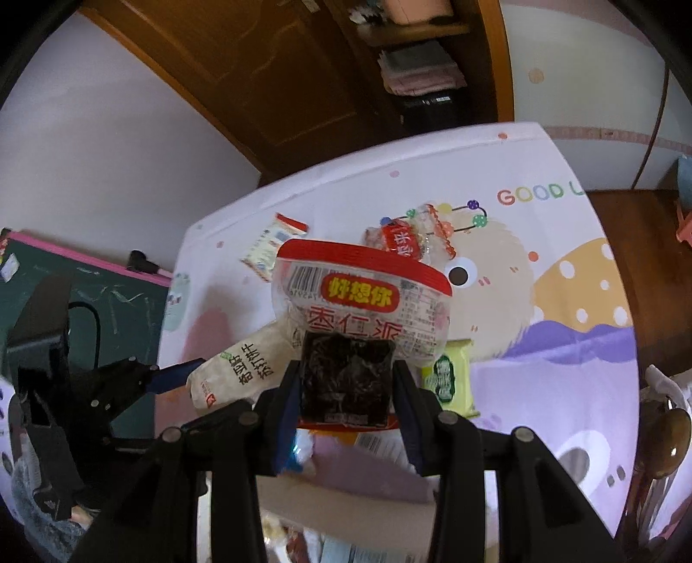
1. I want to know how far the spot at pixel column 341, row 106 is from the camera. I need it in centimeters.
110.6 cm, roughly.
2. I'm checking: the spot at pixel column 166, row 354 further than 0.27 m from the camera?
yes
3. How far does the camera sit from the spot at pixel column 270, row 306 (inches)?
Depth: 11.7 in.
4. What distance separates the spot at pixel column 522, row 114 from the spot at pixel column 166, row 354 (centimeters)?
Straight line: 104.4 cm.
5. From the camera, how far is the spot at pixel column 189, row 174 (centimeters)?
The spot at pixel column 189, row 174 sits about 99.7 cm away.
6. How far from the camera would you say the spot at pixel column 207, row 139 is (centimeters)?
107.9 cm.
